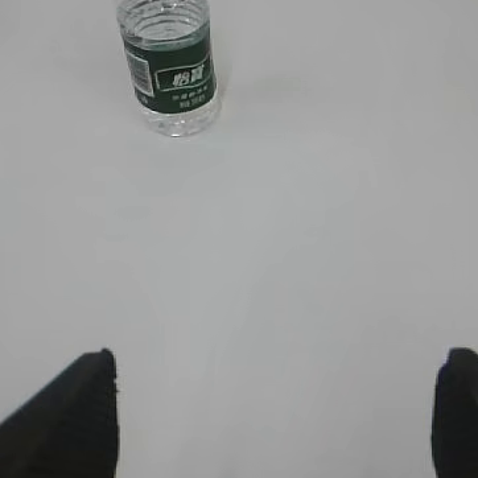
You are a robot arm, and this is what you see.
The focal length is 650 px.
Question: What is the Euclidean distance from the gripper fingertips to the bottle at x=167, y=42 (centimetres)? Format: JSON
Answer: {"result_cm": 33.3}

